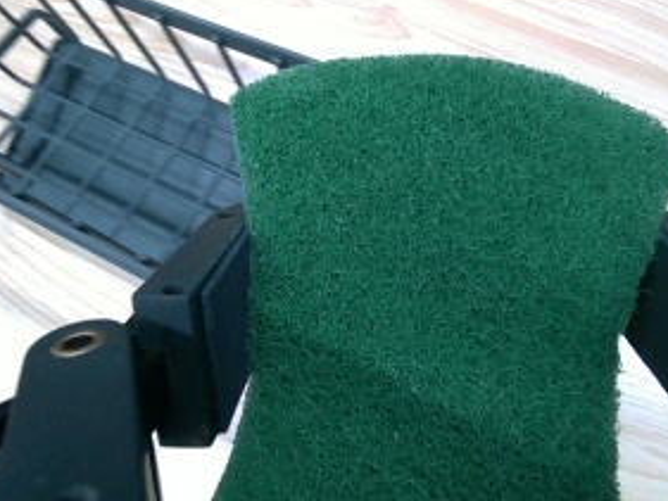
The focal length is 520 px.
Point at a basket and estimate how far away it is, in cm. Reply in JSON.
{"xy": [70, 81], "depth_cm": 26.8}
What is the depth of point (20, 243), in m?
0.273
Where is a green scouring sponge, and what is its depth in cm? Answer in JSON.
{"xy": [459, 186], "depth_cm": 7.4}
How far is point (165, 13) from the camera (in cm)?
20.2
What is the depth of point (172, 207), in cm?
25.7
